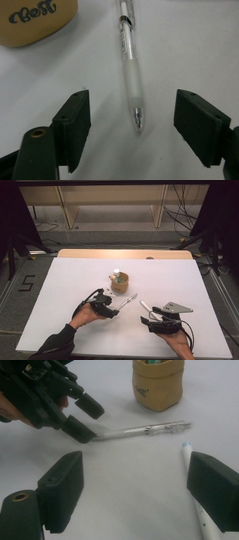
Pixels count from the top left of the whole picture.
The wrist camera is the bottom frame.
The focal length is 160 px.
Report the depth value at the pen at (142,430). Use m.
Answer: It's 0.237 m away.
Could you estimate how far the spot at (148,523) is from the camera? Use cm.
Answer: Roughly 15.6 cm from the viewpoint.
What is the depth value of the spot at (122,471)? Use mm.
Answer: 202 mm, roughly.
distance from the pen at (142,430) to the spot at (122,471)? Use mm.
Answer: roughly 72 mm
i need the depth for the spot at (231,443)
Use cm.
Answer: 19.8 cm, roughly.
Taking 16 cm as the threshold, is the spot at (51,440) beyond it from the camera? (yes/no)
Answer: Yes
